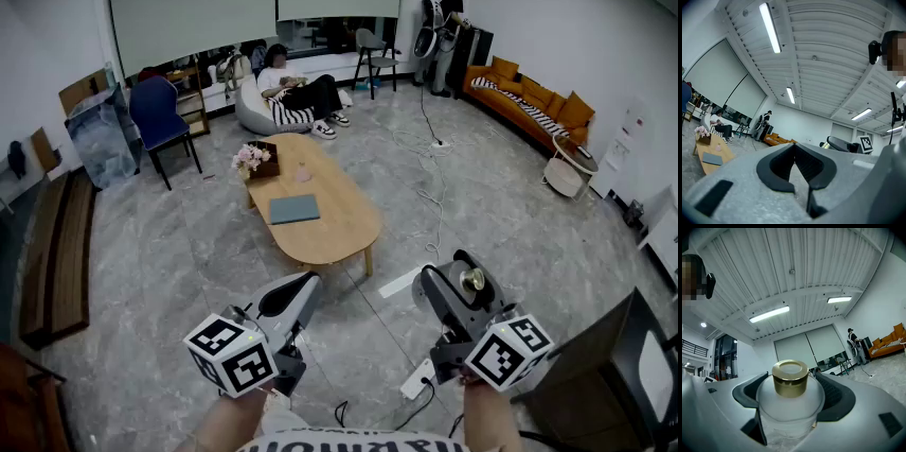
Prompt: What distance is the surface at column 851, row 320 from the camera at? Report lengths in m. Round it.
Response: About 3.0m

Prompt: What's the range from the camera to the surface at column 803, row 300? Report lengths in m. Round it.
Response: About 2.0m

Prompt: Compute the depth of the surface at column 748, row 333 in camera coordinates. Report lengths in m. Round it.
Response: About 2.6m

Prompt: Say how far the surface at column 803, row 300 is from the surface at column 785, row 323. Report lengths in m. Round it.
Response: About 1.2m

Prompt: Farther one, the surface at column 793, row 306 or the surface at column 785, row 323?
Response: The surface at column 785, row 323

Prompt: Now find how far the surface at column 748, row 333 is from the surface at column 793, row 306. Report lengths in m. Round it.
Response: About 2.3m

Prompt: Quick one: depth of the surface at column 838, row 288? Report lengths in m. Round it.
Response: About 1.6m

